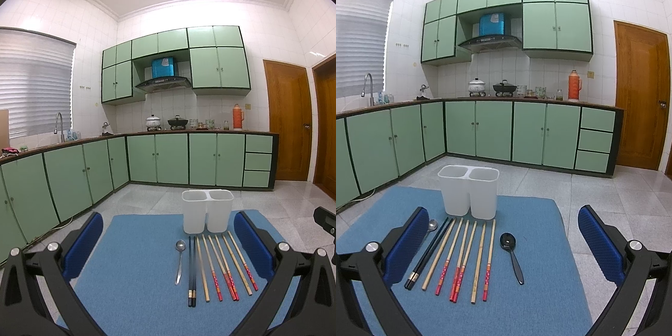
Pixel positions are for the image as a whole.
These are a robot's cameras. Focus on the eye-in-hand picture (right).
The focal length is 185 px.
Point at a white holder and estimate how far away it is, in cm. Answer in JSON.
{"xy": [468, 189], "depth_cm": 44.7}
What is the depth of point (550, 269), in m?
0.310
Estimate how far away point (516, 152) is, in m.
2.161
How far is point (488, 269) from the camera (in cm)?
31.1
